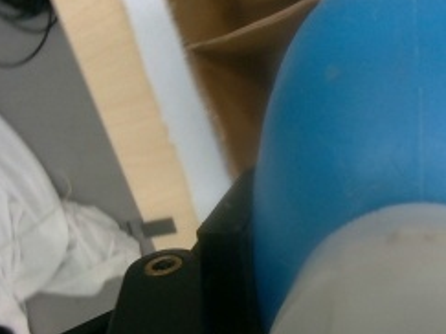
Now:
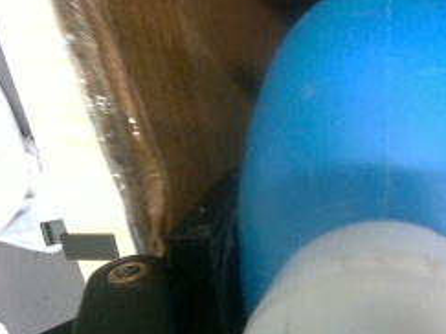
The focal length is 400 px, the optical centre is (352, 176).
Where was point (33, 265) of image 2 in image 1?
[77, 311]
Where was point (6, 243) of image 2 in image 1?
[52, 292]
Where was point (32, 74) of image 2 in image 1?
[121, 129]
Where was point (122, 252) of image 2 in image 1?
[180, 226]
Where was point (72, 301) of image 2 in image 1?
out of view
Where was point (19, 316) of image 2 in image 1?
out of view
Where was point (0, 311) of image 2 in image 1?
out of view
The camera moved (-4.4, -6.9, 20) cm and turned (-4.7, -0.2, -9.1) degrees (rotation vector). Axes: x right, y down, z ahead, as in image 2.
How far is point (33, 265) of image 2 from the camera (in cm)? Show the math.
Same point in image 1: (77, 311)
Lens distortion: small
Corrected for the turn = (77, 311) rotated by (4.7, 0.2, 9.1) degrees = (69, 232)
Shift in x = 69 - 33 = 36 px
Pixels from centre = 69 - 352 = -283 px
Depth = (focal length * move right - pixels from centre * move ahead) / shift = (400 * (-4.4) - (-283) * 20) / 36 = (-1760 - (-5660)) / 36 = 3900 / 36 = 108.3 cm
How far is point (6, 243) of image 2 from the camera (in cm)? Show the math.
Same point in image 1: (52, 292)
Lens distortion: too large to triangulate
Depth ~ 108.6 cm
